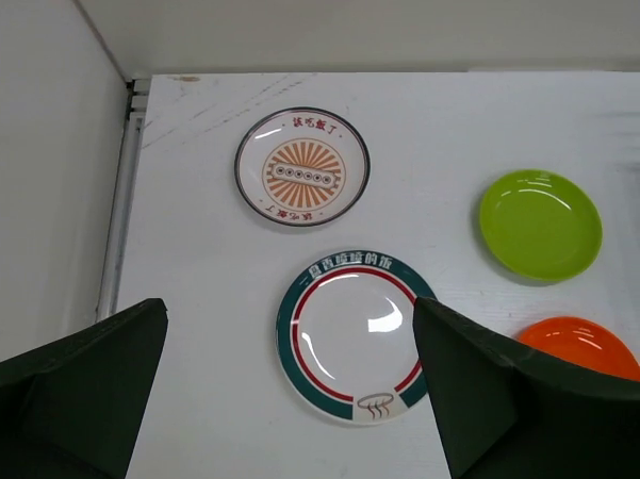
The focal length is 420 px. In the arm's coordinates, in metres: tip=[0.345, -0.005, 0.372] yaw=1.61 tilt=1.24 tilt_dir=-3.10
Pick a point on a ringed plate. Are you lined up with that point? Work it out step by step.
Ringed plate: pixel (355, 335)
Spot straight below the gripper: (304, 380)
Gap right in the picture ≈ 0.060 m
Gap up in the picture ≈ 0.052 m
Picture right, in the arm's axes = (cos(yaw), sin(yaw)) = (cos(1.61), sin(1.61)) = (-0.039, 0.999)
Picture up, in the arm's axes = (-sin(yaw), cos(yaw)) = (-0.999, -0.039)
Move = gap right × picture right + gap up × picture up = 0.060 × (-0.039, 0.999) + 0.052 × (-0.999, -0.039) = (-0.054, 0.058) m
Target = tip + move = (0.345, -0.005) + (-0.054, 0.058) = (0.291, 0.053) m
Distance to move = √((-0.054)² + 0.058²) = 0.079 m
Lined up (within 0.02 m)? 0.079 ≥ 0.02, so no
